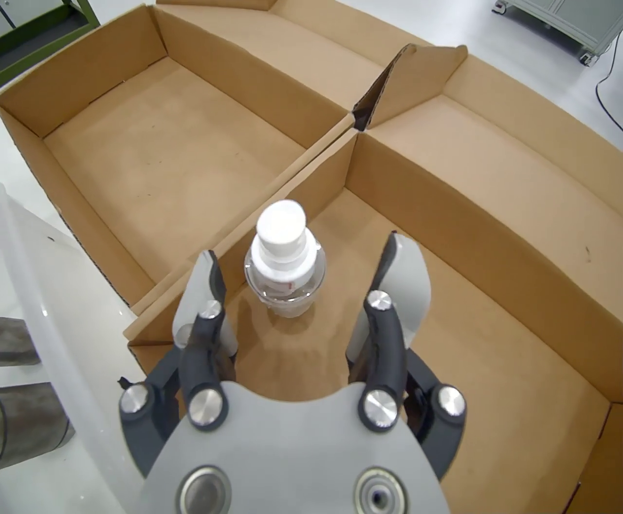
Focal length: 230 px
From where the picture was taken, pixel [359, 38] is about 12.6 inches away.
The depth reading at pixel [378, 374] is 2.5 inches.
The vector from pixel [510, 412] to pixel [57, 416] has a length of 13.3 inches.
